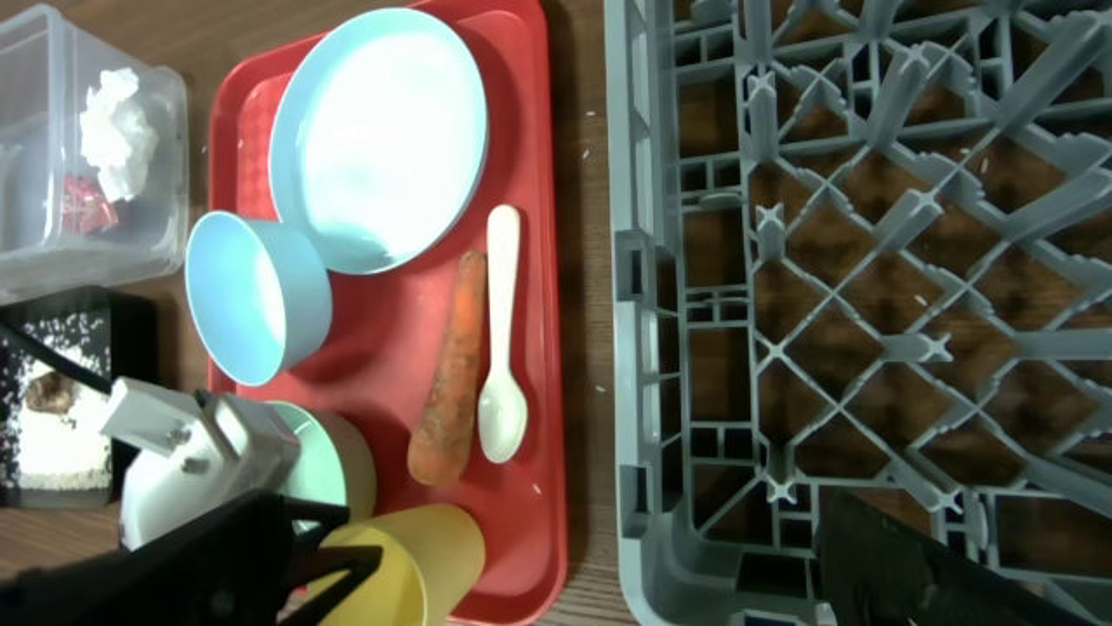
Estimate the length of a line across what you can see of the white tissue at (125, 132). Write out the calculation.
Physical size ≈ 5.6 cm
Edge pixels: (81, 147), (149, 124)
Size in pixels = √((149 − 81)² + (147 − 124)²) = 72 px
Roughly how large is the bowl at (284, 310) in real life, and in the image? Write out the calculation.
Physical size ≈ 11.4 cm
Edge pixels: (217, 212), (294, 365)
Size in pixels = √((294 − 217)² + (365 − 212)²) = 171 px
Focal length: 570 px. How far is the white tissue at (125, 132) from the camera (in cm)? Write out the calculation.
Distance = focal length × physical size ÷ size in pixels = 570 × 5.6 ÷ 72 = 44.3 cm
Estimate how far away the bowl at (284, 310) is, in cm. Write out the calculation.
Distance = focal length × physical size ÷ size in pixels = 570 × 11.4 ÷ 171 = 38.0 cm
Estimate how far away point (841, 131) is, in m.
0.286
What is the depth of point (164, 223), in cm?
47.1
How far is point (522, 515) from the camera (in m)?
0.344
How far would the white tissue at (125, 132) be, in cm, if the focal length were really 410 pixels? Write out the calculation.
Distance = focal length × physical size ÷ size in pixels = 410 × 5.6 ÷ 72 = 31.9 cm
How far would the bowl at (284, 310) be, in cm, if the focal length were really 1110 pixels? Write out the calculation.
Distance = focal length × physical size ÷ size in pixels = 1110 × 11.4 ÷ 171 = 74.0 cm
